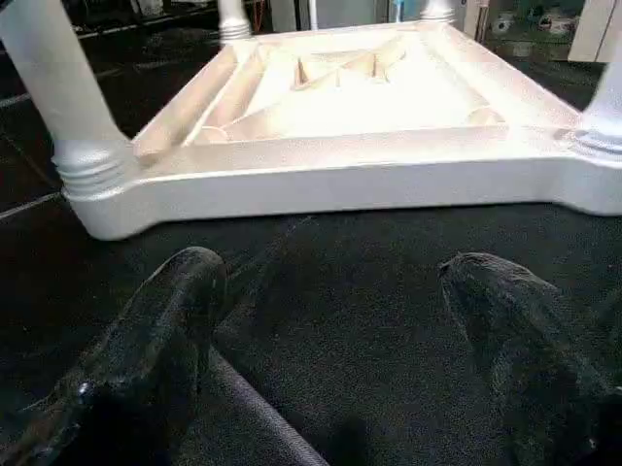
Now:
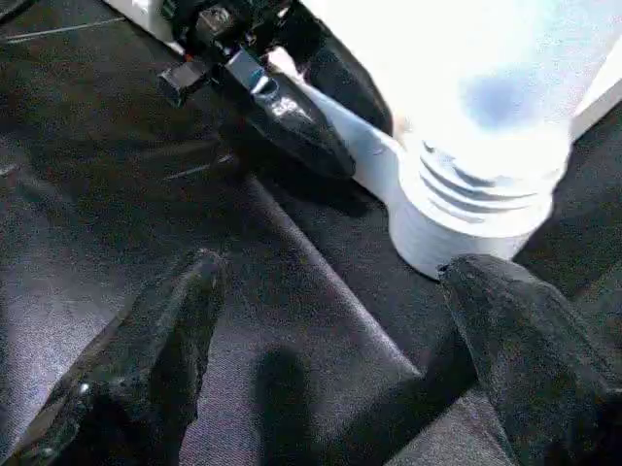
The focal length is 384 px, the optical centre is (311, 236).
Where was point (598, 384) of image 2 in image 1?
on the gripper
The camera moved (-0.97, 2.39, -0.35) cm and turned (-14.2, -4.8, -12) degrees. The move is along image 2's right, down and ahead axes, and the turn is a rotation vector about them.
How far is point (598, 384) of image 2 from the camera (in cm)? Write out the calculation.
Same point in image 1: it moves with the camera, so can't triangulate
Depth by eye ≈ 5.2 cm
